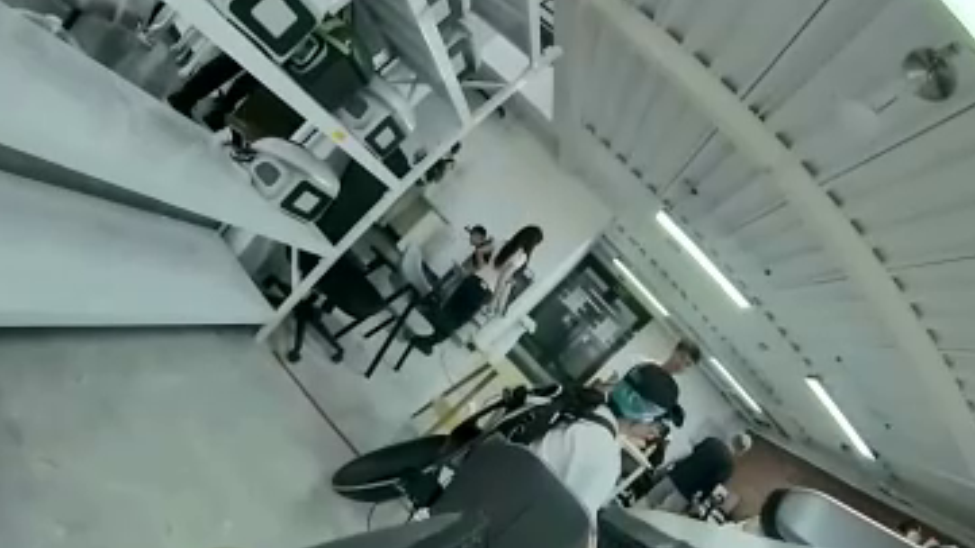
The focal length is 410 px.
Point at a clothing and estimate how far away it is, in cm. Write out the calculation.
Pixel: (582, 454)
Endpoints: (565, 424), (616, 483)
Apparent size = √((616 − 565)² + (483 − 424)²) = 78 px
Actual size ≈ 24.2 cm
Depth = focal length × actual size / apparent size = 410 × 24.2 / 78 = 127.2 cm
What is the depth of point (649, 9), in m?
2.265
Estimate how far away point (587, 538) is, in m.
1.000
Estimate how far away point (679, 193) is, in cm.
395.4
